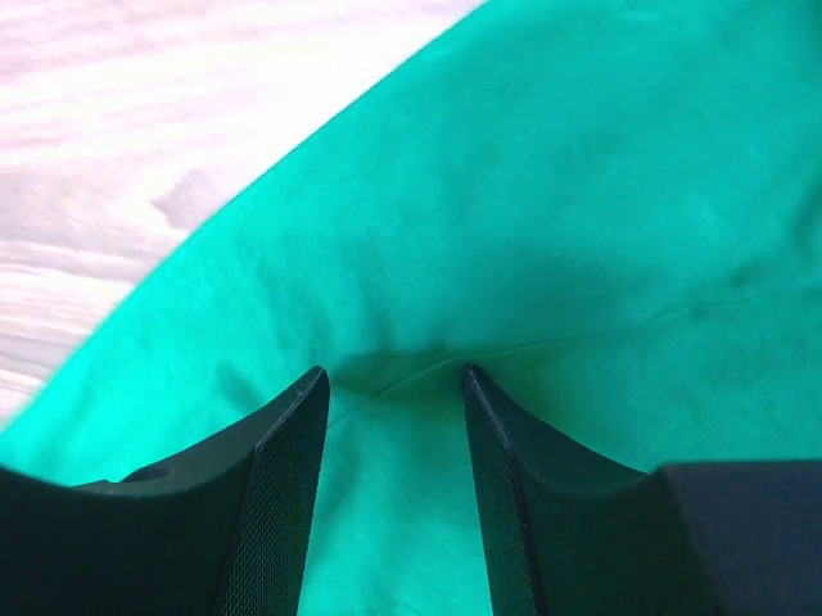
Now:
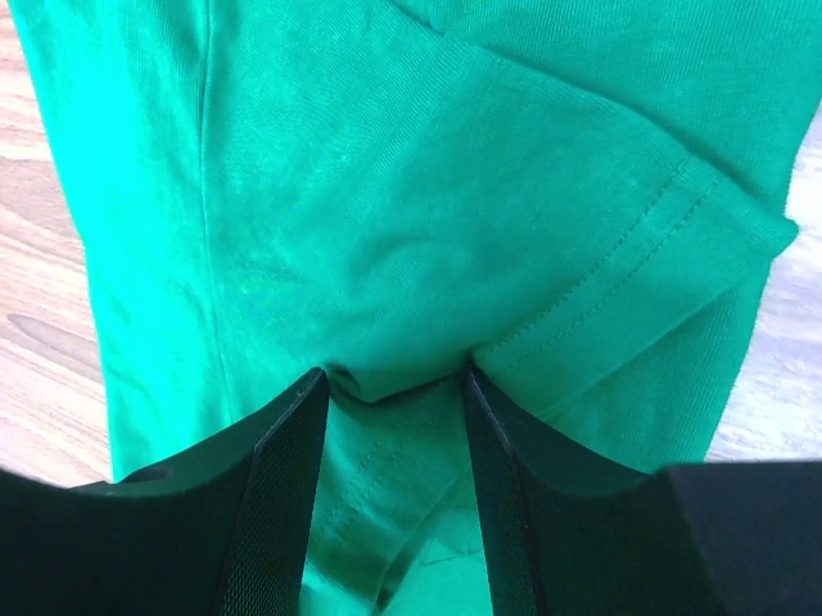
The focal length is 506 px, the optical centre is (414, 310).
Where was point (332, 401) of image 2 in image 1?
moved
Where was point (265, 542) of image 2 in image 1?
on the gripper
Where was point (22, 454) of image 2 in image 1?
hidden
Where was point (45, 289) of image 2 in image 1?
[2, 300]
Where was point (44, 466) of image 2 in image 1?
hidden
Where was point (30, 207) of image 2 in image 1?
out of view
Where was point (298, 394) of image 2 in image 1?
on the gripper
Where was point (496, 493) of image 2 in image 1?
on the gripper
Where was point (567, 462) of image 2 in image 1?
on the gripper
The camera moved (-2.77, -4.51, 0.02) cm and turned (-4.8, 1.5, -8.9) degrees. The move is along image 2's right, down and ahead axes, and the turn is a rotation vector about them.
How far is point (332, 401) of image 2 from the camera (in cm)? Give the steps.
Same point in image 1: it moved, so can't triangulate
Depth by eye ≈ 16.3 cm
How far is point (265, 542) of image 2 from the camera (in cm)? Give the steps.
Same point in image 1: it moves with the camera, so can't triangulate
Depth by eye ≈ 8.7 cm
